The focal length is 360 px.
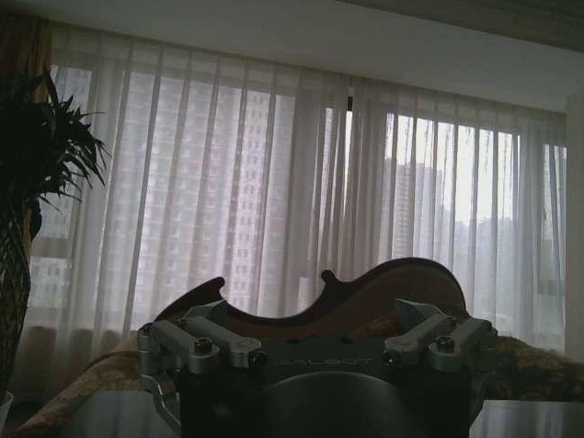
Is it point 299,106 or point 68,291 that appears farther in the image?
point 299,106

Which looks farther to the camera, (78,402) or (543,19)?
(543,19)

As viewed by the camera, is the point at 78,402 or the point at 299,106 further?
the point at 299,106

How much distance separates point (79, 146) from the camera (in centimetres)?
171.0

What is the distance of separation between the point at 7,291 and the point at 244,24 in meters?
1.737

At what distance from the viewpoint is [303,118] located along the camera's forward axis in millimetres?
2577

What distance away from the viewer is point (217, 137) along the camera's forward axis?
244.8 centimetres

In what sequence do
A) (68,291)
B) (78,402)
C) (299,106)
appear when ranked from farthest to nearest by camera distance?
(299,106)
(68,291)
(78,402)

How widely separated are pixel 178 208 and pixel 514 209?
8.347 feet

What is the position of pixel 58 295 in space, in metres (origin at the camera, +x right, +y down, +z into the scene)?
(-1.430, 0.470, 2.198)

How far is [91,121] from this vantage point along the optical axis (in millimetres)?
2293

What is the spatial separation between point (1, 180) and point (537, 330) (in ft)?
11.547

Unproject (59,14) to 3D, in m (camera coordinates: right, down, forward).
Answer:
(-1.348, -1.186, 2.097)

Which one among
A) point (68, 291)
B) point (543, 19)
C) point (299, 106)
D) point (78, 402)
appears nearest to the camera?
point (78, 402)

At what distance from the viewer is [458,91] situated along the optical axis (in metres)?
2.573

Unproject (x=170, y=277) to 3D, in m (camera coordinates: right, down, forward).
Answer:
(-0.775, 0.372, 2.309)

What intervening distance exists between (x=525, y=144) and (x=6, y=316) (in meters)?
3.566

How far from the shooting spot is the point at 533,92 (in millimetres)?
2444

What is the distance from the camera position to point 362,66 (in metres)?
2.352

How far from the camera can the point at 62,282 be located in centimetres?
220.8

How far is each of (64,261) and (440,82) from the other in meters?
2.706

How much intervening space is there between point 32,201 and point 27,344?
107.8 centimetres

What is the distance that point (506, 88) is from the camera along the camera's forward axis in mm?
2444
